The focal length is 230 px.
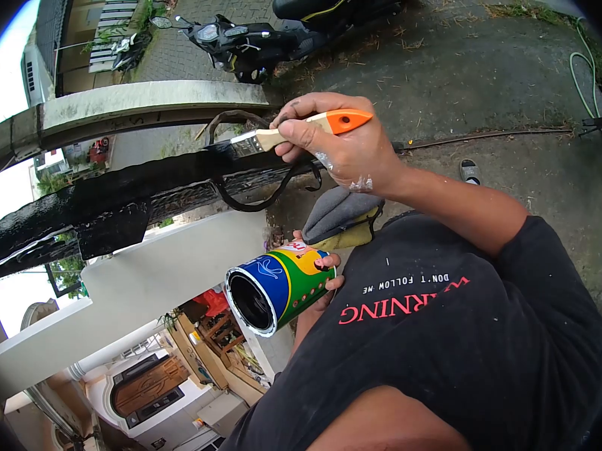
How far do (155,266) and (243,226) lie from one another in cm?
69.2

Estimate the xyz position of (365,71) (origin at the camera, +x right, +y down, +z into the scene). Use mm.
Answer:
(455, -1098, 1338)

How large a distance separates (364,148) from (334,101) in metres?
0.047

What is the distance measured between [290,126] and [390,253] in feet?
0.712

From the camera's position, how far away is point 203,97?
4.067 feet

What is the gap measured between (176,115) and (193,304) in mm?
1793

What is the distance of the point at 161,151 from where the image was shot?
391.5 cm

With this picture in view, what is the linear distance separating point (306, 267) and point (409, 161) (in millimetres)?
1211

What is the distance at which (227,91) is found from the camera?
1394 mm

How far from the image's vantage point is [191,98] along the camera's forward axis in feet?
3.878

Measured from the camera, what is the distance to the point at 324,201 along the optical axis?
36.8 cm

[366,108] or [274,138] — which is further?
[274,138]

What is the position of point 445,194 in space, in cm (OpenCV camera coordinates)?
(14.5, -3.2, 19.9)

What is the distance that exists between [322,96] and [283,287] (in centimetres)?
20.5

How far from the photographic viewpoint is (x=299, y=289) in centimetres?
27.6

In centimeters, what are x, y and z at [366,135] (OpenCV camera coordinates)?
(5.3, -7.3, 17.2)

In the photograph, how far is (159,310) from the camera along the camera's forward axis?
127.0 cm

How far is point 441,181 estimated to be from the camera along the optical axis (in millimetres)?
198

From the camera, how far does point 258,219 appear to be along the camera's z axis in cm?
171.2
